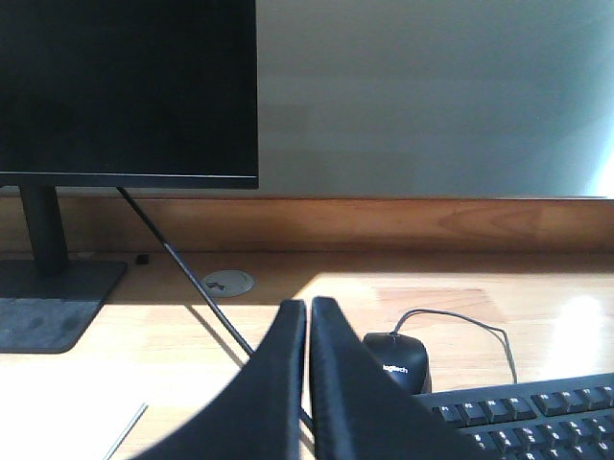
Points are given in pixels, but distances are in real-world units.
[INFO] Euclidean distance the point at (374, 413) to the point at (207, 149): 40.0 centimetres
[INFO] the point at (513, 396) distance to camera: 38.7 centimetres
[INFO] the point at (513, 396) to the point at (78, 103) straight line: 44.9 centimetres
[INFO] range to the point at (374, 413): 7.0 centimetres
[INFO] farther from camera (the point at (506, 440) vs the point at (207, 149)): The point at (207, 149)
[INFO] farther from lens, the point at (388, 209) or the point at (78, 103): The point at (388, 209)
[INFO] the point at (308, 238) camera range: 67.7 centimetres
